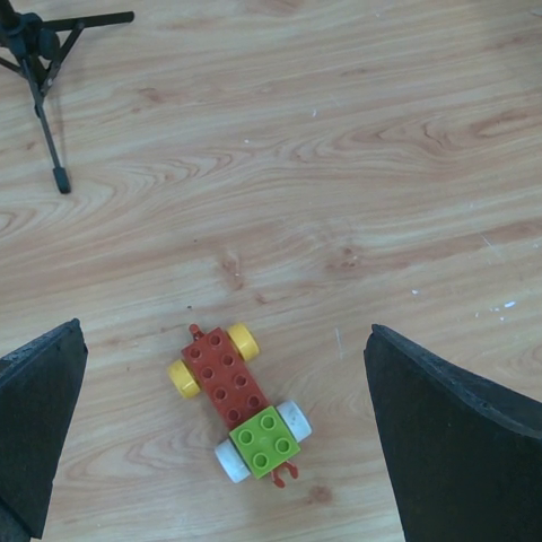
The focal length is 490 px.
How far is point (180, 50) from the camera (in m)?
0.45
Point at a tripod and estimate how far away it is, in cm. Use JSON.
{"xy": [18, 33], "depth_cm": 36.6}
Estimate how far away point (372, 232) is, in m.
0.38
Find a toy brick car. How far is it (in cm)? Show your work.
Pixel: (268, 429)
Opposite edges: (193, 324), (279, 467)
Size in the image = √((279 - 193)² + (467 - 324)²) = 167 px
Real size ≈ 10.9 cm
Depth = focal length × real size / size in the image = 490 × 10.9 / 167 = 32.0 cm
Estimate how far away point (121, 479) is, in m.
0.33
